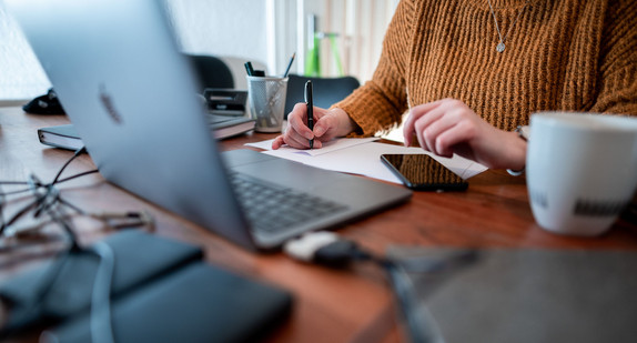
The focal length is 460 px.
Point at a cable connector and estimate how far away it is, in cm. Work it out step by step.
Position in the image: (325, 249)
Endpoints: (284, 245), (371, 255)
Size in pixels = √((371 − 284)² + (255 − 245)²) = 88 px
True size ≈ 8.0 cm
Depth = focal length × true size / size in pixels = 460 × 8.0 / 88 = 41.8 cm
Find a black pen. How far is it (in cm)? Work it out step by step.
Position in the image: (310, 109)
Endpoints: (307, 80), (312, 147)
Size in pixels = √((312 − 307)² + (147 − 80)²) = 67 px
True size ≈ 12.9 cm
Depth = focal length × true size / size in pixels = 460 × 12.9 / 67 = 88.6 cm
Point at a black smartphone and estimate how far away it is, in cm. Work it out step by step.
Position in the image: (423, 172)
Endpoints: (381, 158), (466, 188)
Size in pixels = √((466 − 381)² + (188 − 158)²) = 90 px
True size ≈ 13.2 cm
Depth = focal length × true size / size in pixels = 460 × 13.2 / 90 = 67.5 cm
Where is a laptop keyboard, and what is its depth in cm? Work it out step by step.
Position in the image: (279, 204)
Endpoints: (236, 194), (343, 210)
Size in pixels = √((343 − 236)² + (210 − 194)²) = 108 px
True size ≈ 11.9 cm
Depth = focal length × true size / size in pixels = 460 × 11.9 / 108 = 50.7 cm
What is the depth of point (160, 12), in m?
0.359
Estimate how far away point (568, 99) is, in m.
0.900
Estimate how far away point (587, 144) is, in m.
0.456
